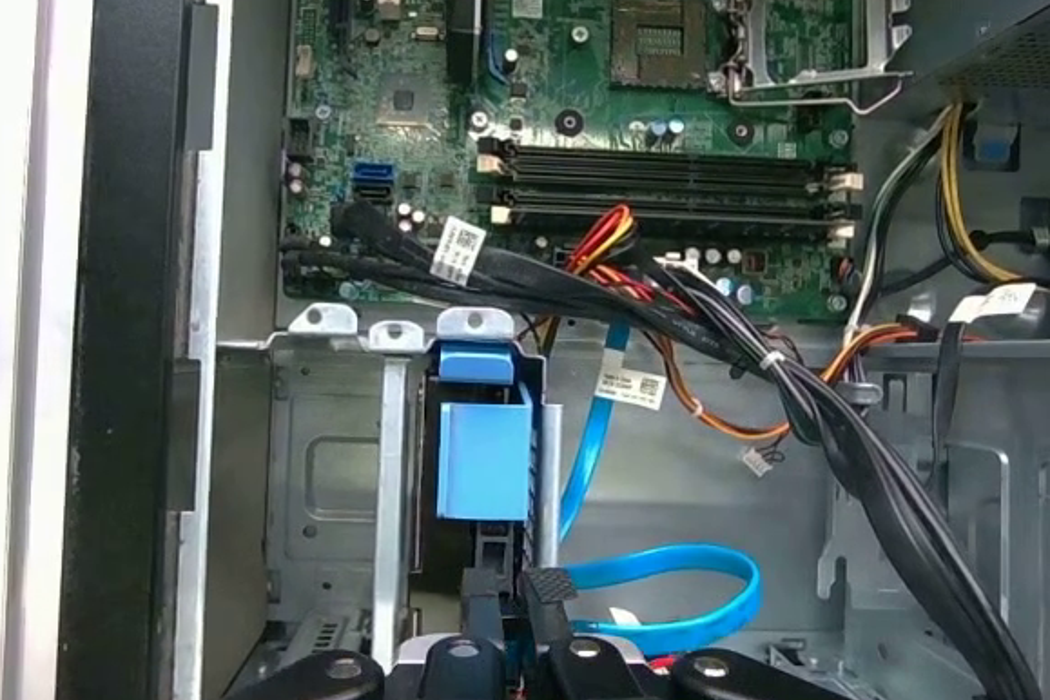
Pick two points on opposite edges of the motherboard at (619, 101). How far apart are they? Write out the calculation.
Actual size: about 22.6 cm
Opposite edges: (291, 101), (826, 101)
Size in the image = 826 - 291 = 535 px
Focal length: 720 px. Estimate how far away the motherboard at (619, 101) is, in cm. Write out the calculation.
Distance from the camera = focal length * actual size / size in the image = 720 * 22.6 / 535 = 30.4 cm
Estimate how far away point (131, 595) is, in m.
0.14
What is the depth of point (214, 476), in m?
0.23
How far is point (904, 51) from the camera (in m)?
0.29
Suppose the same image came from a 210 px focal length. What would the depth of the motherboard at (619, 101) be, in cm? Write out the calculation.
Distance from the camera = focal length * actual size / size in the image = 210 * 22.6 / 535 = 8.9 cm
